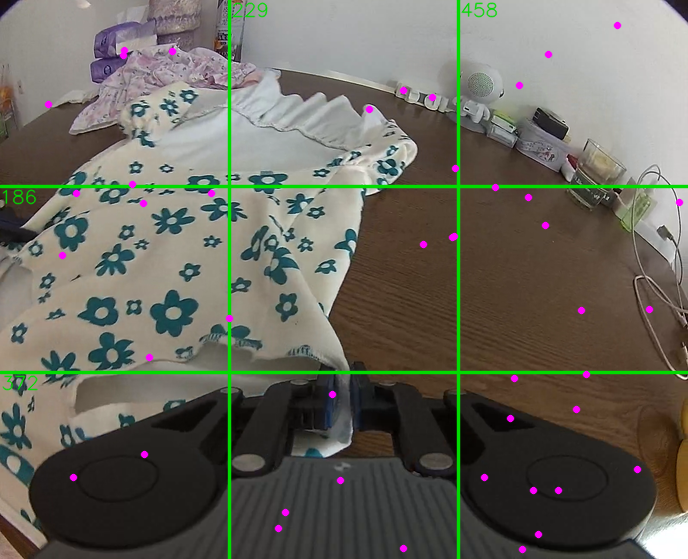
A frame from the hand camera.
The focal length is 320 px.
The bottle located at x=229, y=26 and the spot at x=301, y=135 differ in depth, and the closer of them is the spot at x=301, y=135.
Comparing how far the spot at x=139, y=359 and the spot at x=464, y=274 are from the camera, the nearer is the spot at x=139, y=359.
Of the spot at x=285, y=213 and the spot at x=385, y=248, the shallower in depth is the spot at x=285, y=213.
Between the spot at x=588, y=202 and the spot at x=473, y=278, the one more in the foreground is the spot at x=473, y=278.
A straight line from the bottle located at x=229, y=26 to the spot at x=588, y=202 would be 77 centimetres long.
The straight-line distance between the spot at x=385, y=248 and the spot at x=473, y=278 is 8 centimetres.
